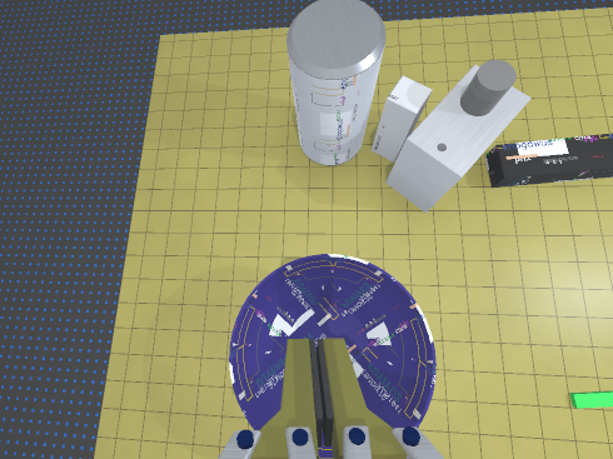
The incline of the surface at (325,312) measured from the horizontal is 2°.
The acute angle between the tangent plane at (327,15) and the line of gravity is 90°.
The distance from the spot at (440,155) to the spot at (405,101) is 5.2 cm.
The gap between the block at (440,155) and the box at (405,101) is 0.7 cm.
